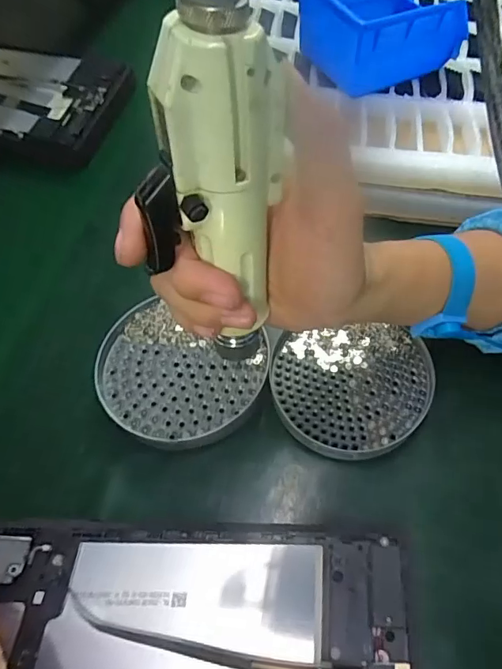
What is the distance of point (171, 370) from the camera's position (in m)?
0.34

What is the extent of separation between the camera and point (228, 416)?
12.61 inches

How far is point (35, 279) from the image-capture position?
1.335 feet

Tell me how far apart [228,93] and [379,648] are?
0.26 meters

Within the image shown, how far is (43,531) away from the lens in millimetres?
287

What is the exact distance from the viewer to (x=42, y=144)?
0.45 m

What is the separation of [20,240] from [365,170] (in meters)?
0.29

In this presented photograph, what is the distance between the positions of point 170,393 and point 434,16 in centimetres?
37.5

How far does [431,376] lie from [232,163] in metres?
0.23

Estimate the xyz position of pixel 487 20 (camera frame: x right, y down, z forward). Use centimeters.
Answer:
(8.4, -11.3, 14.6)

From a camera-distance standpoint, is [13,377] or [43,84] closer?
[13,377]

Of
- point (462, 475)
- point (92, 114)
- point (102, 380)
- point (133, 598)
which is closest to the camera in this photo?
point (133, 598)

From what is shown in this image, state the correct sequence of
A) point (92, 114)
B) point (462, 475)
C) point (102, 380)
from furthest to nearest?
point (92, 114), point (102, 380), point (462, 475)

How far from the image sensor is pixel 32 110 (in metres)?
0.47

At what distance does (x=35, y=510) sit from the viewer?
1.011 feet

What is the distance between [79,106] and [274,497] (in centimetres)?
41.0

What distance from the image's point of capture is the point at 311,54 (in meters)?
0.42

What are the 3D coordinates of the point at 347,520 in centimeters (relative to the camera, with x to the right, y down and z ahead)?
(6.2, 11.4, 28.8)

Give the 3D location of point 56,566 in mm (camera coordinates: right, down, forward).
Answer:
(-97, 120, 275)

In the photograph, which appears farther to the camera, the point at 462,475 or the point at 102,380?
the point at 102,380

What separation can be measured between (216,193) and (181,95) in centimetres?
3.7

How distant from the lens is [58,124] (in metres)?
0.46

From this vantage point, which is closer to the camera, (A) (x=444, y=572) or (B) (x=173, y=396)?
(A) (x=444, y=572)
